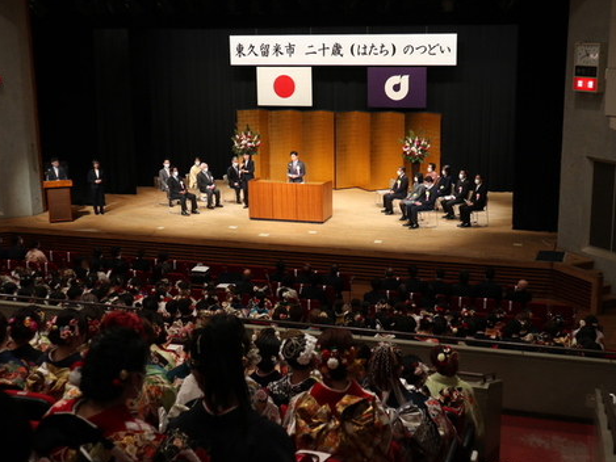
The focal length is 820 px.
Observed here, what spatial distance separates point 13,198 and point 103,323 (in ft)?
42.3

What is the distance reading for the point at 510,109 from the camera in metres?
16.9

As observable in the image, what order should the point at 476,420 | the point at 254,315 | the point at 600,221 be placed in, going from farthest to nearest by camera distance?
the point at 600,221
the point at 254,315
the point at 476,420

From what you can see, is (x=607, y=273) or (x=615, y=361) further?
(x=607, y=273)

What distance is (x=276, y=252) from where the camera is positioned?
43.5ft

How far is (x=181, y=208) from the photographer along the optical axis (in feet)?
51.7

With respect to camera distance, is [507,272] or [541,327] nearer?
[541,327]

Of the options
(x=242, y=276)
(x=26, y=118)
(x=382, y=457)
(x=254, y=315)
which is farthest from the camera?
(x=26, y=118)

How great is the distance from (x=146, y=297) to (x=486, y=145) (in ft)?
35.2

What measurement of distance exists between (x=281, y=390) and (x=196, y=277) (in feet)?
22.0

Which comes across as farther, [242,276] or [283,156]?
[283,156]

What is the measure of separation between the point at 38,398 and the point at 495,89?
49.1ft

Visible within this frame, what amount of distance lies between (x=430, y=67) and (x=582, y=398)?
11.6 meters

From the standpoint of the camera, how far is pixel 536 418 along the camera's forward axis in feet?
22.2

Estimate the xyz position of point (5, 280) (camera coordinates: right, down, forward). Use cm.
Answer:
(-346, 56, 942)

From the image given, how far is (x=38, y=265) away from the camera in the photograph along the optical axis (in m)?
11.5

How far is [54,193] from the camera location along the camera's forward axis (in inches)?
594

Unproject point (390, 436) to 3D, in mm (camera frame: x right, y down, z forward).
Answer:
(335, 833, 3332)

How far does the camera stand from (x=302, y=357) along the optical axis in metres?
3.77

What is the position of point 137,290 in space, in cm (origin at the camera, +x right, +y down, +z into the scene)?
(-185, 65, 890)

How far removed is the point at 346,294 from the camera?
12214 mm

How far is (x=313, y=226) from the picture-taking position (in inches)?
575

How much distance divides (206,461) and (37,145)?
14.5 metres
